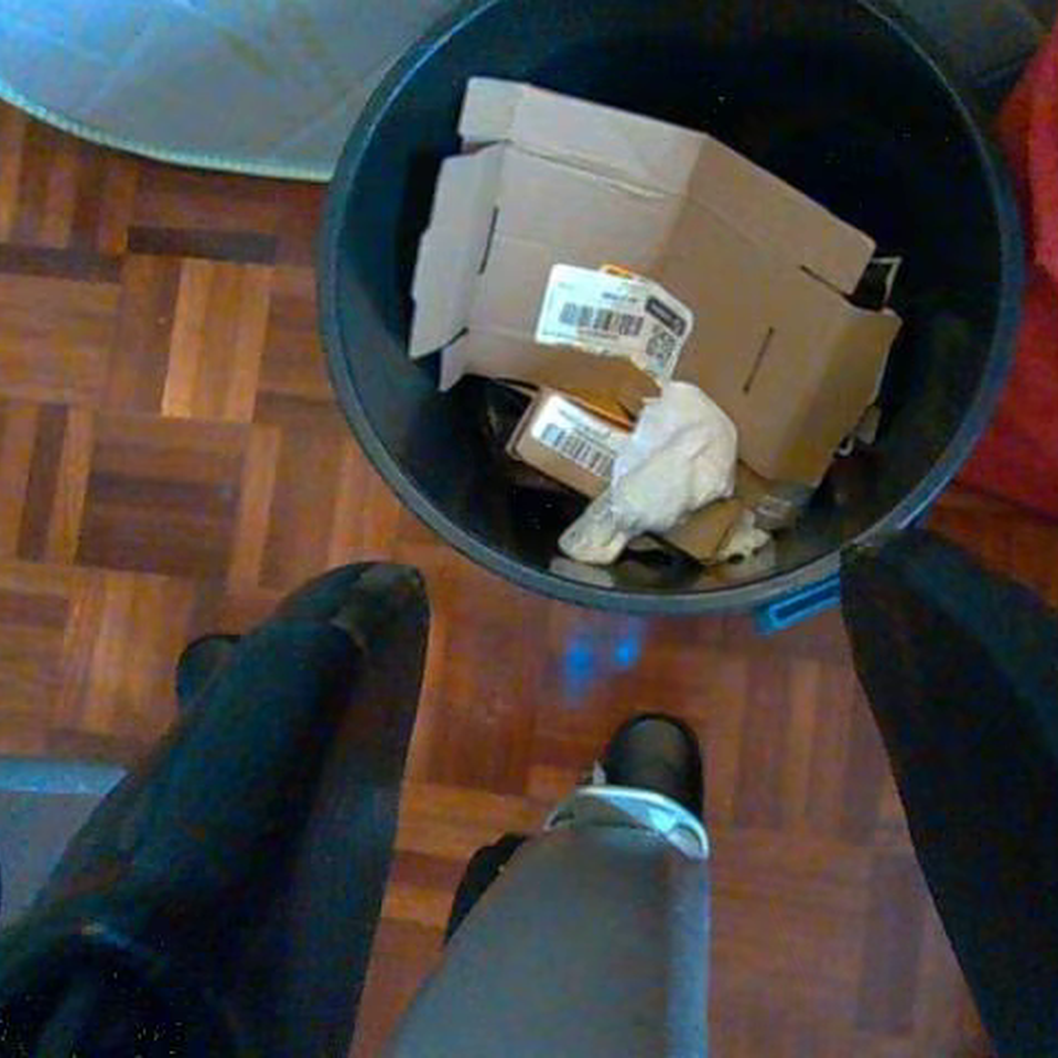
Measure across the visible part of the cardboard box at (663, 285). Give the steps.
Real size: about 22.6 cm
Opposite edges: (432, 220), (886, 348)
Size in the image = sqrt((886 - 432)^2 + (348 - 220)^2) = 472 px
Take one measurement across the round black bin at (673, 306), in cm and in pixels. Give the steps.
Real size: about 28.9 cm
Opposite edges: (322, 306), (1017, 306)
Size in the image = 1017 - 322 = 695 px
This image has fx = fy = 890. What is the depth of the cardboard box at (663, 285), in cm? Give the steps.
Depth = focal length * real size / size in the image = 890 * 22.6 / 472 = 42.6 cm
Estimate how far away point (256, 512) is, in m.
0.686
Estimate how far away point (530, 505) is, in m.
0.484
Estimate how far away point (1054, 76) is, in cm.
32.8
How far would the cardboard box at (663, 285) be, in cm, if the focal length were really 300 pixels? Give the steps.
Depth = focal length * real size / size in the image = 300 * 22.6 / 472 = 14.4 cm
